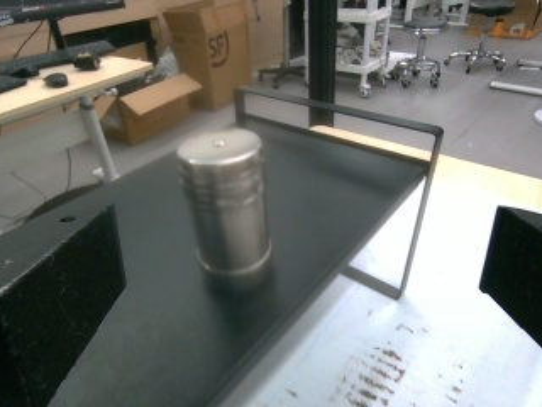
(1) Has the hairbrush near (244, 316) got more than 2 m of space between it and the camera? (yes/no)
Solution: not in this picture
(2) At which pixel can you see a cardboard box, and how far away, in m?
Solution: (222, 44), 2.55 m
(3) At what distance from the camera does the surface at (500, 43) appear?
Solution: roughly 3.66 m
